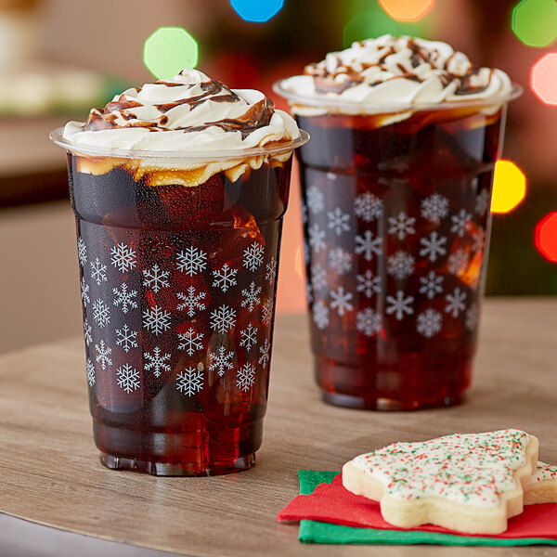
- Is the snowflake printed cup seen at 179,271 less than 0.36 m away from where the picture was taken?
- No
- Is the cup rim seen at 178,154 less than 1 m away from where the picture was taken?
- Yes
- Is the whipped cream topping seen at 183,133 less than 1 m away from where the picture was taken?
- Yes
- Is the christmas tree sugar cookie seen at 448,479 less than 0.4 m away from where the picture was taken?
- No
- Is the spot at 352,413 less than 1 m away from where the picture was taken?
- Yes
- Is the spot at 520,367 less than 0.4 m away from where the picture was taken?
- No
